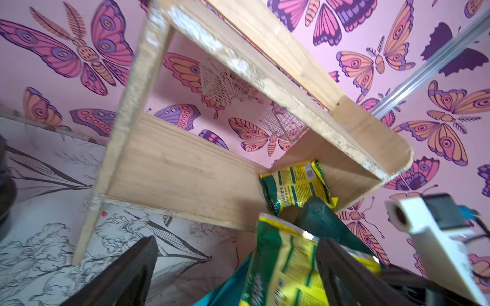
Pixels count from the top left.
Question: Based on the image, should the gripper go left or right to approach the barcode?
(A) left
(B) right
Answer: (B)

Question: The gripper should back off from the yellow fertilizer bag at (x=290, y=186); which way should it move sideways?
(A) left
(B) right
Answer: (A)

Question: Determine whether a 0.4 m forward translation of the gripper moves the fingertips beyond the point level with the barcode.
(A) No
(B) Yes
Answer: (B)

